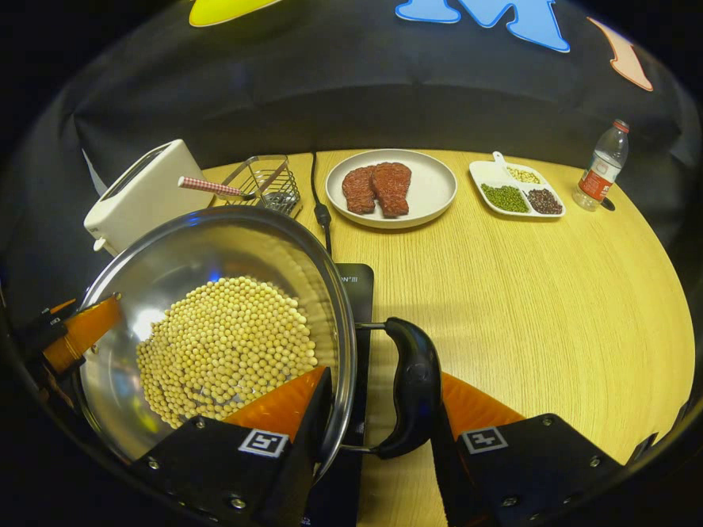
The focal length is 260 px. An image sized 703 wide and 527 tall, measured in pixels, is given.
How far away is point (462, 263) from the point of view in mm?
301

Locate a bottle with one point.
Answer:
(601, 169)

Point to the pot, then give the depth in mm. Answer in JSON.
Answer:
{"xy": [209, 323], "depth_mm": 200}

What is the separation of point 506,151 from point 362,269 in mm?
488

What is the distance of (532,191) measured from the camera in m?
0.347

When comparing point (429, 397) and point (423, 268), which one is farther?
point (423, 268)

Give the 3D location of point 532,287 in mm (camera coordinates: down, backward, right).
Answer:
(34, -260, 228)

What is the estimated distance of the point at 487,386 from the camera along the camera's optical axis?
0.661 ft

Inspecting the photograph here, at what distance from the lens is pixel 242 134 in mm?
455

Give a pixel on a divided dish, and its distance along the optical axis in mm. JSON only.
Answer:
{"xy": [517, 196], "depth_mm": 342}

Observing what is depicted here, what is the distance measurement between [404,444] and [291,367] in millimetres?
108

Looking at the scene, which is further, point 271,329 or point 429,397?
point 271,329

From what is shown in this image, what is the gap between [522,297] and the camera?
255mm

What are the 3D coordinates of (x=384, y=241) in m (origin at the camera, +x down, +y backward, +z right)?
(-0.034, -0.341, 0.045)

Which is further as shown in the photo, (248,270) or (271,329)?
(248,270)

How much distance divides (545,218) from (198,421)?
483 mm

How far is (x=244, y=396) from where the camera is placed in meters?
0.157

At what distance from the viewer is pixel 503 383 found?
0.652ft

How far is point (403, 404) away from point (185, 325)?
0.690ft

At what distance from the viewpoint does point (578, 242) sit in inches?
11.14

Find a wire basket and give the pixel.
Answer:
(265, 182)
